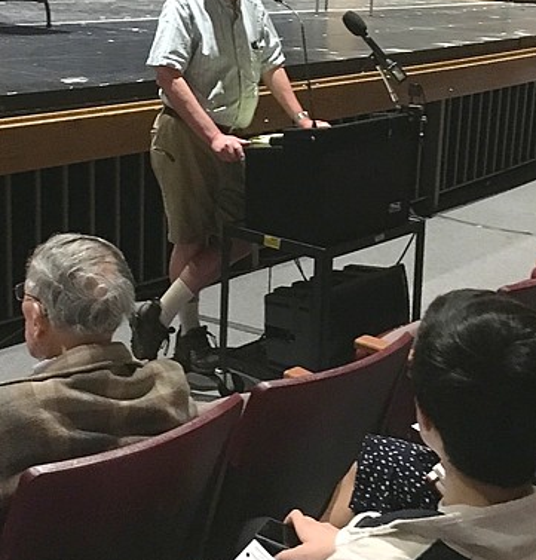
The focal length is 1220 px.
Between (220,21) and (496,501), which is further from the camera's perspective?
(220,21)

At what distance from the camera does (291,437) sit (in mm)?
1743

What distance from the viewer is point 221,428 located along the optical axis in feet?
5.10

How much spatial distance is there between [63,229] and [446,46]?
2.30m

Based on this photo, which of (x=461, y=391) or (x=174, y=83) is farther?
(x=174, y=83)

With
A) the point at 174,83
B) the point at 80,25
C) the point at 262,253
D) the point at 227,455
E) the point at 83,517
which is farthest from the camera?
the point at 80,25

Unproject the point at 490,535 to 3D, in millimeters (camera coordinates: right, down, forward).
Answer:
(190, 218, 1041)

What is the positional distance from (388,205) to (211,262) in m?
0.50

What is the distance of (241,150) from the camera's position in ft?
9.82

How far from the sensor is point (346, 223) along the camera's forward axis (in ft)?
9.59

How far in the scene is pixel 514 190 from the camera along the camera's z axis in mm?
5857

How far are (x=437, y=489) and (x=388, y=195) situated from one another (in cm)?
150

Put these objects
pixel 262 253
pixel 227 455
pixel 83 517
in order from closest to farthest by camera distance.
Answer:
pixel 83 517, pixel 227 455, pixel 262 253

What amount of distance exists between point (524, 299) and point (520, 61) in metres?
3.75

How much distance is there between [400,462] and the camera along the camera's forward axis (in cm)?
174

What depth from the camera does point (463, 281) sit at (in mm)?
4223

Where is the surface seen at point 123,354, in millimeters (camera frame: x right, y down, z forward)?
(-203, 105, 1712)

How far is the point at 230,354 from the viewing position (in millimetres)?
3247

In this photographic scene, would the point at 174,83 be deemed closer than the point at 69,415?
No

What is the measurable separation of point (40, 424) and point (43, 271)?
0.29m

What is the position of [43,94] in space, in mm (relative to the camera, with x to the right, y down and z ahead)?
(-653, -541, 3537)

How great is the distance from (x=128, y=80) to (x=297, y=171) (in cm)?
119

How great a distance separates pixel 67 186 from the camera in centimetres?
382
